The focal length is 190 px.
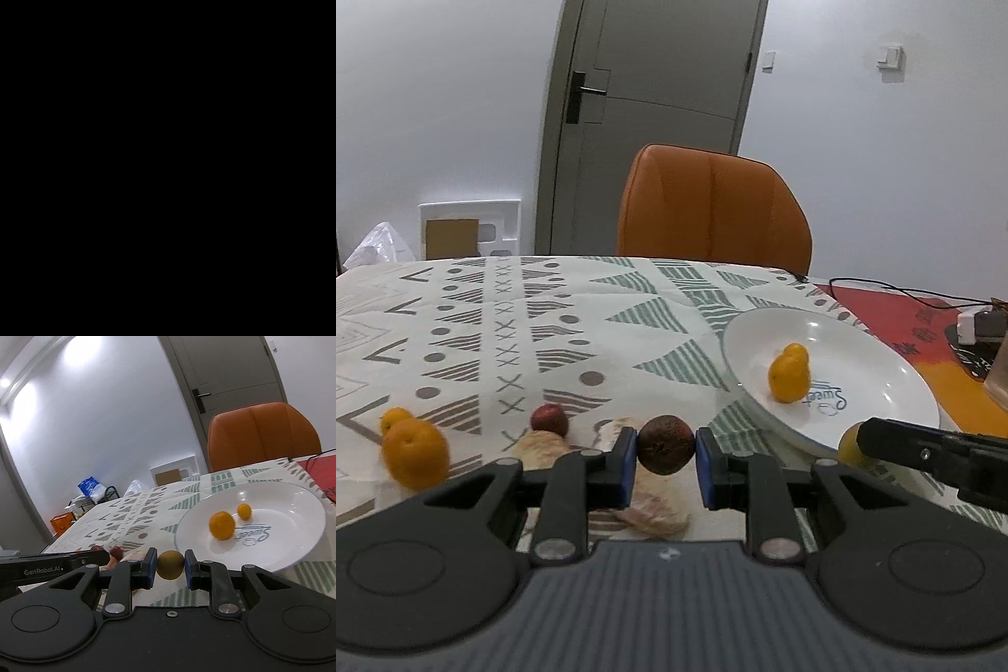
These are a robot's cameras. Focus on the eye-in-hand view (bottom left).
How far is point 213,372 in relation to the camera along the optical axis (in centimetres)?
131.5

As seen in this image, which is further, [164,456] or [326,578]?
[164,456]

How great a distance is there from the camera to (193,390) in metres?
1.431

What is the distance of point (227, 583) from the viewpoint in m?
0.073

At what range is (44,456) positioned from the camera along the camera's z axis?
2089 mm

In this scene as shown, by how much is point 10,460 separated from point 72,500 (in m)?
1.214

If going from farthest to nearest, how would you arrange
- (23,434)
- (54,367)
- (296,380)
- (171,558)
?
(23,434), (54,367), (296,380), (171,558)

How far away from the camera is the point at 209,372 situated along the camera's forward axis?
1.321 meters

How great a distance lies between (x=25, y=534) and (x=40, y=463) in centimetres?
102.6

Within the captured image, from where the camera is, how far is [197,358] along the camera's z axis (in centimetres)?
128.6

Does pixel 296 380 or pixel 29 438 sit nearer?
pixel 296 380

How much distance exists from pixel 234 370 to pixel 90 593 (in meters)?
1.761

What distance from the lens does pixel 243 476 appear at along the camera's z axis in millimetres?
433

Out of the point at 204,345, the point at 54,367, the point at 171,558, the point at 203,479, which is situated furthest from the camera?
the point at 54,367

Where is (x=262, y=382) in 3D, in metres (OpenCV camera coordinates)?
(0.791, -1.036, 1.243)

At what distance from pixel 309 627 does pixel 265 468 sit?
18.21 inches

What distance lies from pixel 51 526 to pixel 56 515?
0.214 m

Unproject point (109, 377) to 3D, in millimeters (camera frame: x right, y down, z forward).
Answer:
(-567, -1221, 1507)

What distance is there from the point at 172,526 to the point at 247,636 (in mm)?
310

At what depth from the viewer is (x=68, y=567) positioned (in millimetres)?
140

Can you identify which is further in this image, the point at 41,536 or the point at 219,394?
the point at 41,536

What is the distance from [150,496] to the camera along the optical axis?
54.6 cm

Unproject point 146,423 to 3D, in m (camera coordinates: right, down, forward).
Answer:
(-0.194, -0.746, 1.663)
